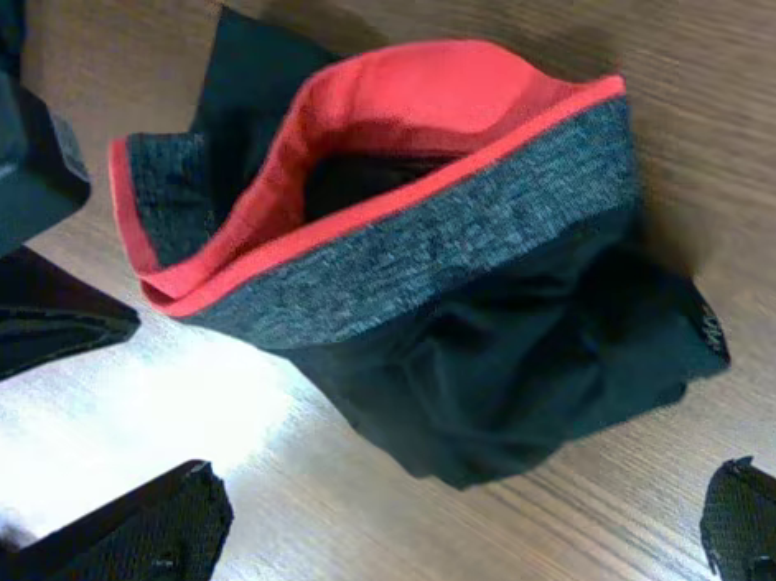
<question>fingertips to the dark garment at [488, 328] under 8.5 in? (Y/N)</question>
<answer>Y.</answer>
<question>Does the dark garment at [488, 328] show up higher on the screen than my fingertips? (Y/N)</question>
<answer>Y.</answer>
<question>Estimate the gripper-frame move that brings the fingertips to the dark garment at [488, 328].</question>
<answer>Right by 0.4 in, down by 1.1 in, forward by 4.6 in.</answer>
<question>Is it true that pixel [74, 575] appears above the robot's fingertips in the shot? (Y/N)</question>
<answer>N.</answer>
